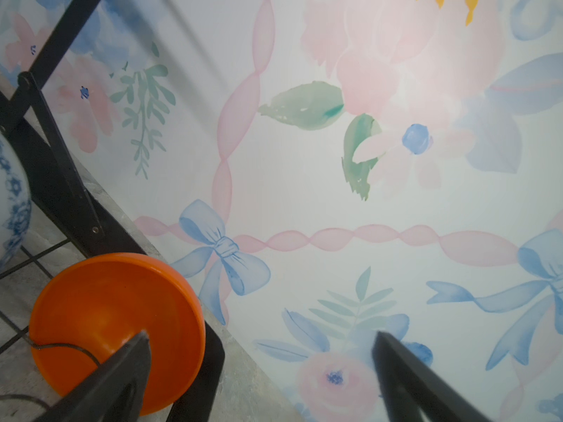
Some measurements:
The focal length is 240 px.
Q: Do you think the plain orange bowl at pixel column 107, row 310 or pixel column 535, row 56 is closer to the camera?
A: The plain orange bowl at pixel column 107, row 310 is closest.
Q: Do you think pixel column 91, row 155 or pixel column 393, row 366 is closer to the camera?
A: Pixel column 393, row 366 is closest.
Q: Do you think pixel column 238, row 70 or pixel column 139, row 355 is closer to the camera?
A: Pixel column 139, row 355 is closest.
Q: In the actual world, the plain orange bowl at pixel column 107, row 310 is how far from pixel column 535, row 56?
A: My estimate is 42.7 centimeters.
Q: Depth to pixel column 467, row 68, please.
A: It's 24.8 centimeters away.
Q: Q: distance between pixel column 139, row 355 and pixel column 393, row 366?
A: Straight line: 8.9 centimeters.
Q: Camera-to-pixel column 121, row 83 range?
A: The camera is 25.6 centimeters from pixel column 121, row 83.
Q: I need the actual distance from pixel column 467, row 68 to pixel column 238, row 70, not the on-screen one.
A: About 22.9 centimeters, straight-line.
